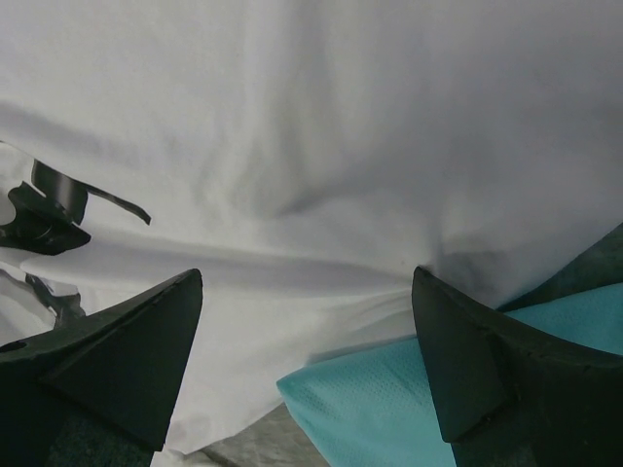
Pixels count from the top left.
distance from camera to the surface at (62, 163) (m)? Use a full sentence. The z-distance from the camera to the surface at (62, 163) is 0.204 metres.
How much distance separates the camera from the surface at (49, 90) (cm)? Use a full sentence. The surface at (49, 90) appears at a camera distance of 18.6 centimetres.
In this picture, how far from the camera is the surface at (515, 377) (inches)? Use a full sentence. Seen from the camera, the surface at (515, 377) lies at a depth of 2.8 inches.
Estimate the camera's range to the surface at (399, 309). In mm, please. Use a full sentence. The distance from the camera to the surface at (399, 309) is 165 millimetres.
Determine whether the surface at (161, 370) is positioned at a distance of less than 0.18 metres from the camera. Yes.
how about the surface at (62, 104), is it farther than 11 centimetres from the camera Yes.
